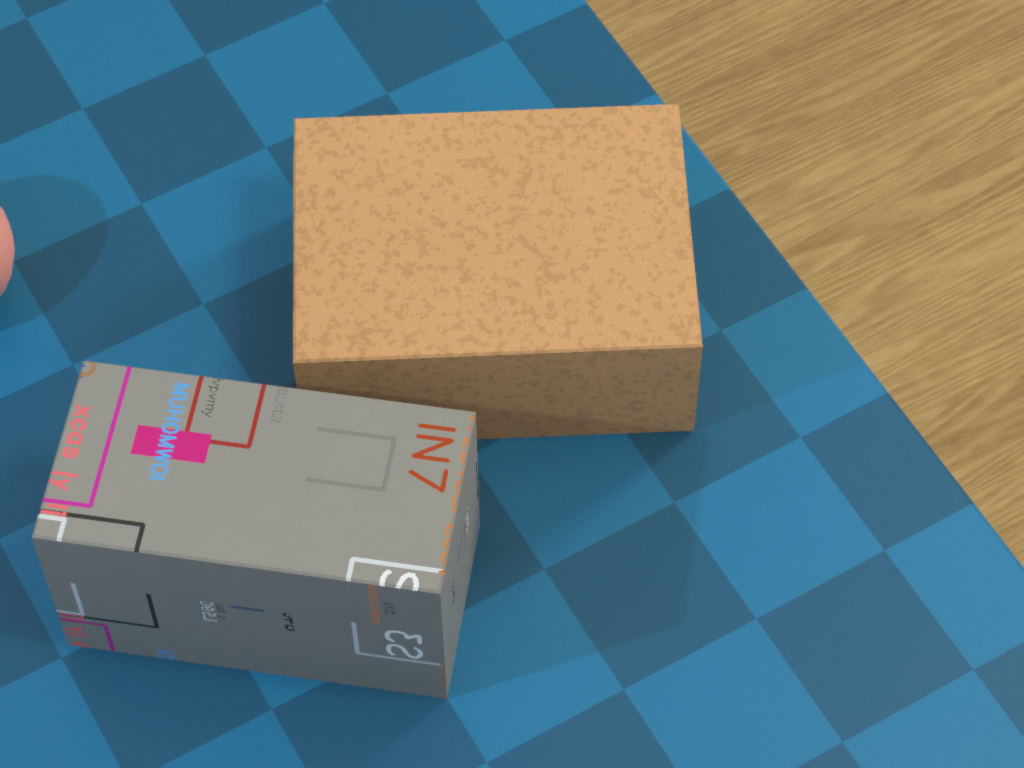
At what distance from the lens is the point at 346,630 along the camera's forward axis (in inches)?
31.43

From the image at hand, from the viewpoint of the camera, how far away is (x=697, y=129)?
2025mm

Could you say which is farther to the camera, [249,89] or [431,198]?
[249,89]

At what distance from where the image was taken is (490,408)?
864 millimetres

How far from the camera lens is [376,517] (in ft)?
2.561

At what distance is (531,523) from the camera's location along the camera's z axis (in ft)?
2.833

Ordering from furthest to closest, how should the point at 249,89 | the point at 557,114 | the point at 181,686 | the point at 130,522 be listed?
the point at 249,89
the point at 557,114
the point at 181,686
the point at 130,522

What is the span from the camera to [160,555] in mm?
775

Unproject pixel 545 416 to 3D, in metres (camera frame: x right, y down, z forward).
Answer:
(0.011, 0.011, 0.870)

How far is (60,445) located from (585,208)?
0.640 feet

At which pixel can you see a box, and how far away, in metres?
(262, 527), 0.779 metres

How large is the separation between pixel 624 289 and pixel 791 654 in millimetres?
131

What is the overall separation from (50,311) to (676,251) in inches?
8.86

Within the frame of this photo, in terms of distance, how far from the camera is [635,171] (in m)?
0.874

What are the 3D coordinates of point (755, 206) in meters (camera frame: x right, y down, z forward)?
(0.187, -0.137, 1.984)

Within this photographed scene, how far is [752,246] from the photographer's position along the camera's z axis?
923mm

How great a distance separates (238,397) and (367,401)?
4.0cm

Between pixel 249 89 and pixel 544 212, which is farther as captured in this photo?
pixel 249 89
